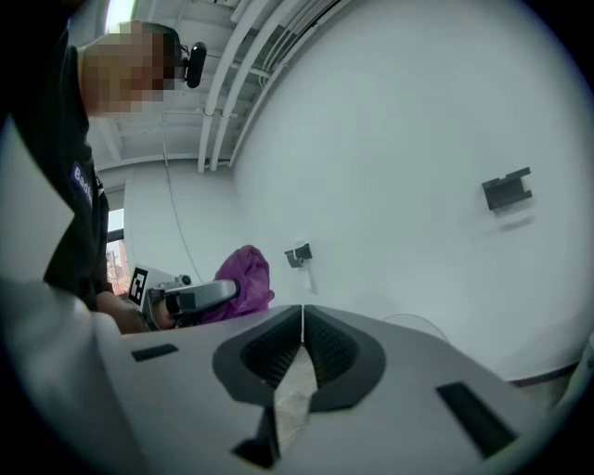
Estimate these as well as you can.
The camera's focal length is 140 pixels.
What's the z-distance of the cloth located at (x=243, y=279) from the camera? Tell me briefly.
Approximately 0.165 m.
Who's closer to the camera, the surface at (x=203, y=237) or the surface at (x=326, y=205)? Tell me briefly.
The surface at (x=326, y=205), by the look of it.
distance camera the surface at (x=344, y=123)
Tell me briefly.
It's roughly 0.593 m from the lens.
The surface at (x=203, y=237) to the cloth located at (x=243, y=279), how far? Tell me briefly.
Best guess: 1.793 m.
